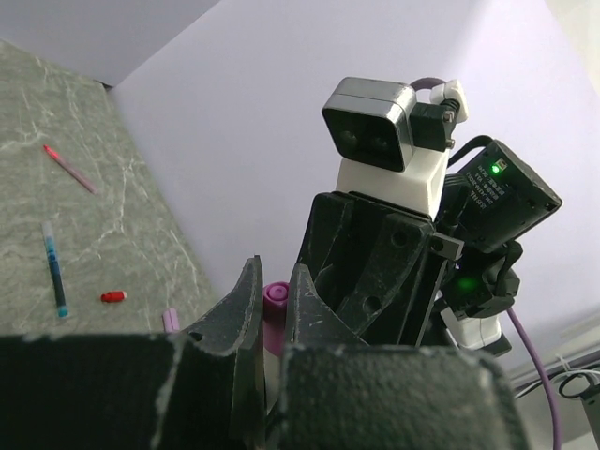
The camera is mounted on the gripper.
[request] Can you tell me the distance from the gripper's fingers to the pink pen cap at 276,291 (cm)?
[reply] 3.4
